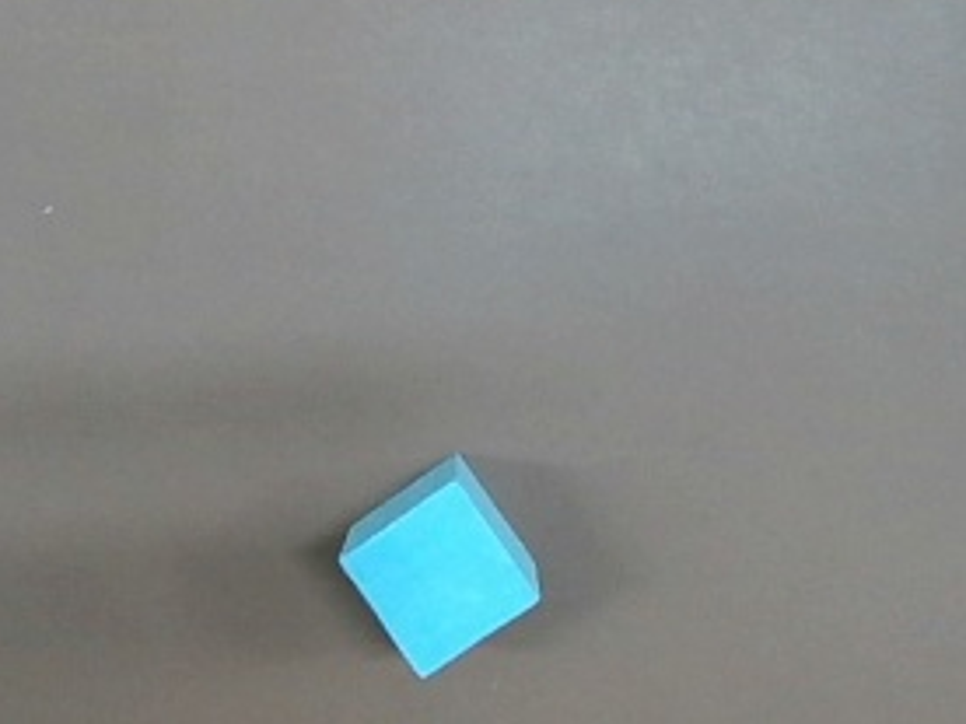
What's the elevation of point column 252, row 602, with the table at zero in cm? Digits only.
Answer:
0.0
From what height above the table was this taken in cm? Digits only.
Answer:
59.5
